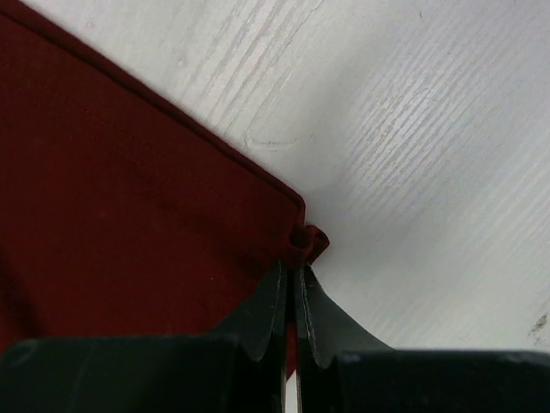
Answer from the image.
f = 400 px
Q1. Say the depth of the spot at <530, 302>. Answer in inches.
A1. That's 5.9 in.

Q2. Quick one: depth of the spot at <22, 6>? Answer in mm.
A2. Its depth is about 133 mm.

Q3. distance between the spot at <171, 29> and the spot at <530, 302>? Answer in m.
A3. It's about 0.167 m.

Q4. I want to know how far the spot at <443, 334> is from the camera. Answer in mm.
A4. The depth is 157 mm.

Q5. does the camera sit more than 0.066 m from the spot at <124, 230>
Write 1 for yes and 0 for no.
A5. 1

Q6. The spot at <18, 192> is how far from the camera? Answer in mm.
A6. Roughly 151 mm from the viewpoint.

